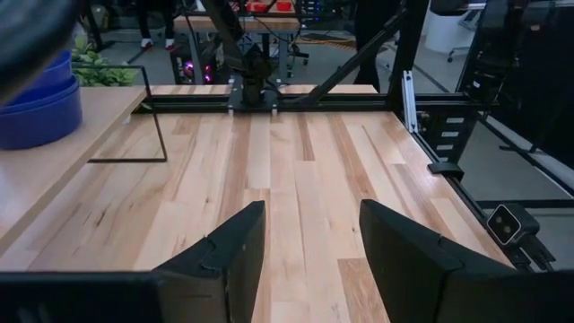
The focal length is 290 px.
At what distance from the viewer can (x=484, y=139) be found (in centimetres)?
259.3

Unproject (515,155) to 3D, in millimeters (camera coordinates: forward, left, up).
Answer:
(2368, -1865, 73)

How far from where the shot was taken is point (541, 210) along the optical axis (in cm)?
183.7

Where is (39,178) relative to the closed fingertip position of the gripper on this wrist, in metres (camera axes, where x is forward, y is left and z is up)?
(0.170, 0.253, 0.006)

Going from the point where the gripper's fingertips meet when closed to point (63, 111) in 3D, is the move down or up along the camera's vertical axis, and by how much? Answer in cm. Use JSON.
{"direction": "up", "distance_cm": 8.0}

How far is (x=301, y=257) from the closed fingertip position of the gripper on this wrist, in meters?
0.303

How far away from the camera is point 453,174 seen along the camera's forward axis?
21.74 inches

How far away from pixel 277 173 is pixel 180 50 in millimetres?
2606

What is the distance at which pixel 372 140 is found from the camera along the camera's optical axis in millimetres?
656

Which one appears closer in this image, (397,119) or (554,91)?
(397,119)

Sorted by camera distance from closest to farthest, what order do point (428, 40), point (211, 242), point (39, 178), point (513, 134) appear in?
point (211, 242)
point (39, 178)
point (513, 134)
point (428, 40)

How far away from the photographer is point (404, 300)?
76mm

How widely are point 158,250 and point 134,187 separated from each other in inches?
6.41

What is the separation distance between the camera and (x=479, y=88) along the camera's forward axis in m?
0.780

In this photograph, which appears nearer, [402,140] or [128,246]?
[128,246]

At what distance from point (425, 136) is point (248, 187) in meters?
0.570

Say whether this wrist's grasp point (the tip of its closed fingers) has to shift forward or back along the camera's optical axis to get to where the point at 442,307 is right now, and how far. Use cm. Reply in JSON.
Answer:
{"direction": "back", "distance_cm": 4.9}

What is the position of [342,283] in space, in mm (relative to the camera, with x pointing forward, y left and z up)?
(362, -66, -148)

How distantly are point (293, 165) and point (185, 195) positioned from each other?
0.678 ft

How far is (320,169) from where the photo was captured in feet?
1.836

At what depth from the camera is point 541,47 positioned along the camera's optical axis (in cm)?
233.1

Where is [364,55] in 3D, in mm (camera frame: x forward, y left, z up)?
(692, -181, 262)

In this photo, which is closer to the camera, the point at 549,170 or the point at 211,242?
the point at 211,242

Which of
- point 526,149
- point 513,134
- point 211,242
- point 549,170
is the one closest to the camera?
point 211,242

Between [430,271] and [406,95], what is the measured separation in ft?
2.364

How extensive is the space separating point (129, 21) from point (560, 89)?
18.455ft

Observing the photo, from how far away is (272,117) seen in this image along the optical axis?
0.733 metres
